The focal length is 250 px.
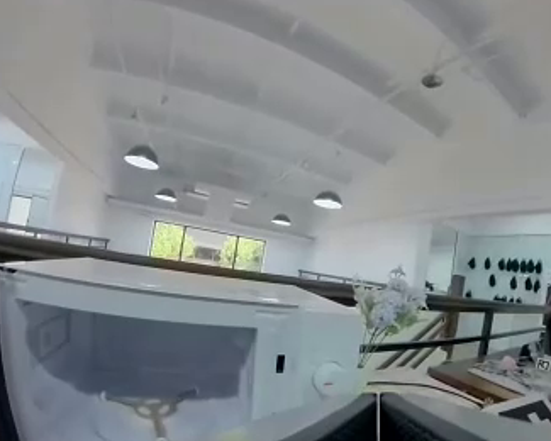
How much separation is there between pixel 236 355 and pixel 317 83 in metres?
3.823

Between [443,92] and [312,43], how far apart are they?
69.30 inches

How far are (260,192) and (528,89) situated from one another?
5404 millimetres

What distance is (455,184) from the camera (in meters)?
3.197

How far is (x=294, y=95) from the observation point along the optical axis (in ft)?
12.598

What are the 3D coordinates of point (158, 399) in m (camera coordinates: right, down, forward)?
(-0.223, 0.285, 0.390)

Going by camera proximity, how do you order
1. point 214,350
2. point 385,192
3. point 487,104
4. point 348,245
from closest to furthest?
point 214,350, point 487,104, point 385,192, point 348,245

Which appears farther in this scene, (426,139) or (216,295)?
(426,139)

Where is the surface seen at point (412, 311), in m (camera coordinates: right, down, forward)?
(0.238, 0.160, 0.391)

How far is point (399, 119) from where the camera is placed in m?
3.633

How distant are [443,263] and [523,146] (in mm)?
2833

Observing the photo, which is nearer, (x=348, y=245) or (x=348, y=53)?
(x=348, y=53)

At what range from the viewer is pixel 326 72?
10.790ft

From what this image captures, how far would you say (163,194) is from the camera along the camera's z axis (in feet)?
18.945

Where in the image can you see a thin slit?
(380, 428)

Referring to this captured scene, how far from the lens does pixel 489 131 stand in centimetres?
278.5

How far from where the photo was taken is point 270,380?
281mm

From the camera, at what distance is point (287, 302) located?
0.302 metres
